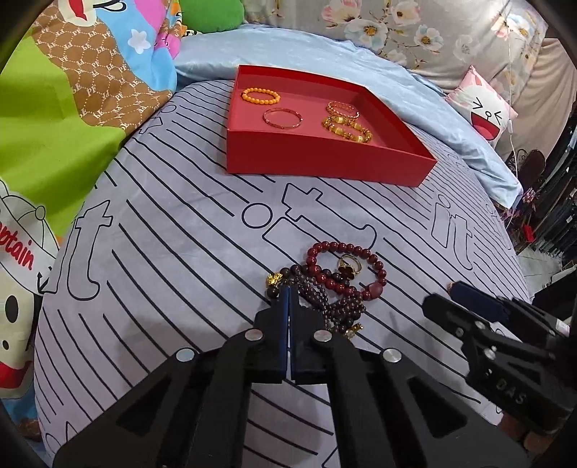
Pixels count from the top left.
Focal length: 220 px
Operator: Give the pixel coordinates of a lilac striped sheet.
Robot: (180, 252)
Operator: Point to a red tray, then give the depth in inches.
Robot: (324, 158), 7.8 in
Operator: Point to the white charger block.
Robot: not in the image
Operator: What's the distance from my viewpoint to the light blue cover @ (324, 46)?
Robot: ~25.5 in
